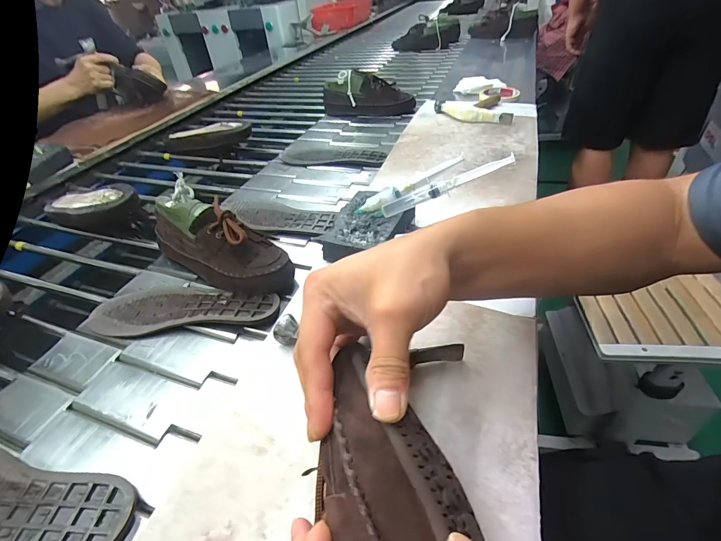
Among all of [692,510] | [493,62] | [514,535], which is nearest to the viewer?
[514,535]

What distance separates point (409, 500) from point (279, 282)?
0.342 meters

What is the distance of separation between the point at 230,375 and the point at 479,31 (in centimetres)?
160.7

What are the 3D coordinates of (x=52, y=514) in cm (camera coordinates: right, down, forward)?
(-25.6, 20.3, 30.2)

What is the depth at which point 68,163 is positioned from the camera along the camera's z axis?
81.0cm

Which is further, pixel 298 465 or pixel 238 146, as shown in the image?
pixel 238 146

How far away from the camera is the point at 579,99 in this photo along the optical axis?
3.820 ft

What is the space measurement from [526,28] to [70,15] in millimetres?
1570

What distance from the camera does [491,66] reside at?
4.755ft

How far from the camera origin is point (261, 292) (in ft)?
1.574

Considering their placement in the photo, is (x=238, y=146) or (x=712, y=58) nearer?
(x=238, y=146)

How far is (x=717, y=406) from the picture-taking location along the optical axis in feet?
2.398

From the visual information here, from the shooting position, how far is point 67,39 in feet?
3.731

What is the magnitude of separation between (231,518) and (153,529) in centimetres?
5.3

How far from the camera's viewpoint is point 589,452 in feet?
1.209

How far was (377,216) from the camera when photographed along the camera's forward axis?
1.486 ft

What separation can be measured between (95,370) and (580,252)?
511 mm

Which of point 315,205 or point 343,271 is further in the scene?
point 315,205

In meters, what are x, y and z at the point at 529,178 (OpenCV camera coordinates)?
(0.262, -0.142, 0.563)

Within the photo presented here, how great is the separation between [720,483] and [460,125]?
0.651m

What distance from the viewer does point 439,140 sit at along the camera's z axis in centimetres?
69.6

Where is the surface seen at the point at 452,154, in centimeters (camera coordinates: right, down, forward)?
(16.4, -20.7, 64.9)

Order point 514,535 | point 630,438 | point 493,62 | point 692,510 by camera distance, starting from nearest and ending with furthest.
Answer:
1. point 514,535
2. point 692,510
3. point 630,438
4. point 493,62
